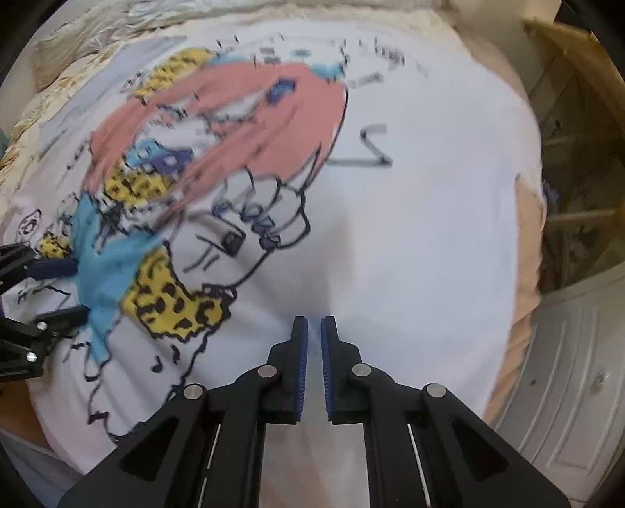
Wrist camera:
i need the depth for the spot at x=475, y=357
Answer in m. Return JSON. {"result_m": 0.11}
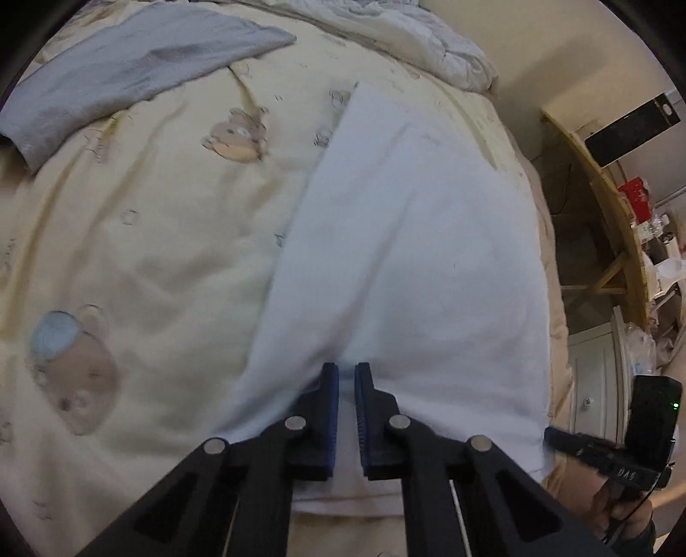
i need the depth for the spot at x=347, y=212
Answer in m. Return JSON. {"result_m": 0.13}
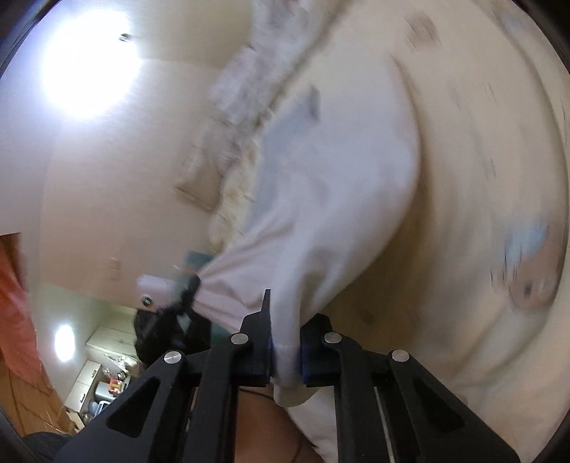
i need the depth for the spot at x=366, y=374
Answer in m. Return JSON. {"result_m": 0.06}
